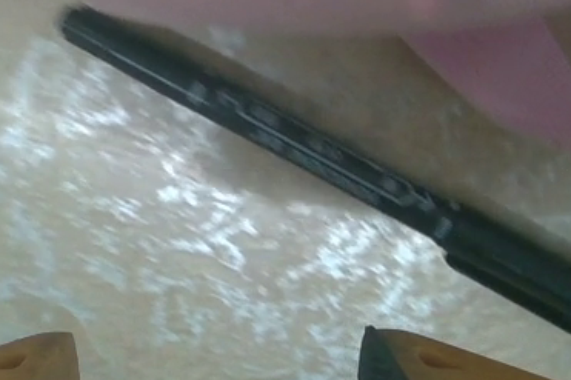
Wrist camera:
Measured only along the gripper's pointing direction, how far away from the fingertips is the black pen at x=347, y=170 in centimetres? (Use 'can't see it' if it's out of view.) 4.3 centimeters
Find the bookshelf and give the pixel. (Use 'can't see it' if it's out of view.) can't see it
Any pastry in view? no
